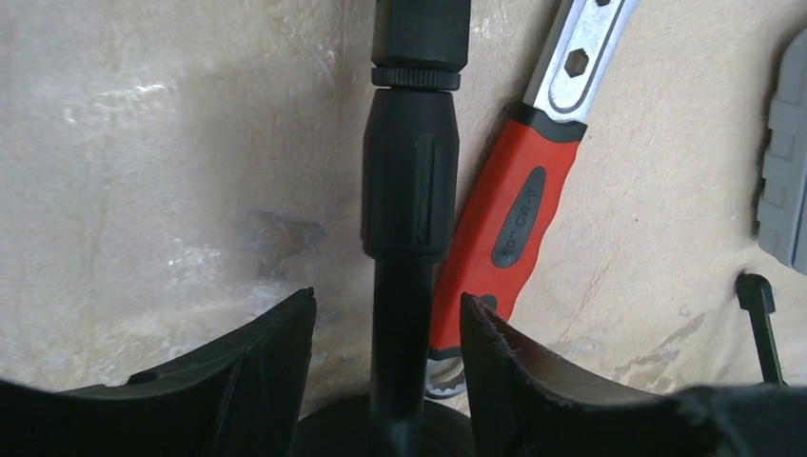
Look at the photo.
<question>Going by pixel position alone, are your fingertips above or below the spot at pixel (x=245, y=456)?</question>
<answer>above</answer>
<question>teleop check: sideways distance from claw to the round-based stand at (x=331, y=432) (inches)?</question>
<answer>1.0 to the left</answer>
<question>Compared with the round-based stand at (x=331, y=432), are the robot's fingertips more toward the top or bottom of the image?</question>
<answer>top</answer>
